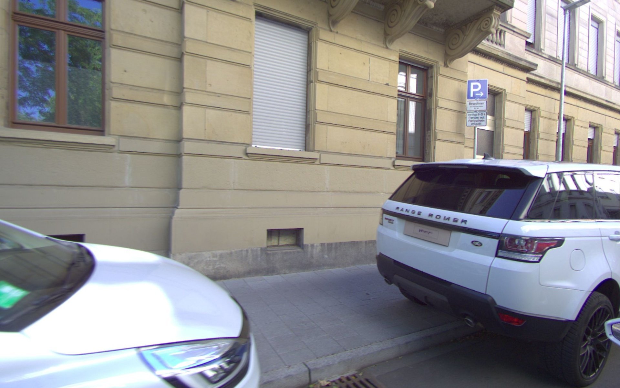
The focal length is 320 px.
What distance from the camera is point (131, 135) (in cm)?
440

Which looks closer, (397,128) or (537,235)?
(537,235)

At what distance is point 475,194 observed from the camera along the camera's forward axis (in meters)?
2.67

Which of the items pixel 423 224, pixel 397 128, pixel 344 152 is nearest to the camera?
pixel 423 224

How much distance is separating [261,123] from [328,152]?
1.24 m

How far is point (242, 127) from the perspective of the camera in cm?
481

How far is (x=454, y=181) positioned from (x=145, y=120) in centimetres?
407

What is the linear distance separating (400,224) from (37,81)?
4983 mm

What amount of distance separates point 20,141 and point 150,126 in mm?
1437

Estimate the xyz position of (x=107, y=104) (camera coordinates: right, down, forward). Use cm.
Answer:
(-273, -118, 425)

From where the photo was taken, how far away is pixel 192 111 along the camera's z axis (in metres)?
4.51

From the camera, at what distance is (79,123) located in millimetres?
4453

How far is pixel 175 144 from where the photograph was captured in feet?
15.3

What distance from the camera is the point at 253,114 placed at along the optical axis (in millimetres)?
5198

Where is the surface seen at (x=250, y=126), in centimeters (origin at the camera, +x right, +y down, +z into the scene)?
(-100, -109, 515)

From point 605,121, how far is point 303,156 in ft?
46.6

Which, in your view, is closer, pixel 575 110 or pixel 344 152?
pixel 344 152

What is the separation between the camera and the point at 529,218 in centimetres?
231

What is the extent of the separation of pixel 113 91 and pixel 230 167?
1795 millimetres

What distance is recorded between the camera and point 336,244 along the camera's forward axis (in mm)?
5646

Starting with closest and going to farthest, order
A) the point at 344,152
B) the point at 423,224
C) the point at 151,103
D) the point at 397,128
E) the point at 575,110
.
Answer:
the point at 423,224 → the point at 151,103 → the point at 344,152 → the point at 397,128 → the point at 575,110

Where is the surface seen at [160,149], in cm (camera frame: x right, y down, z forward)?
(-218, -65, 457)
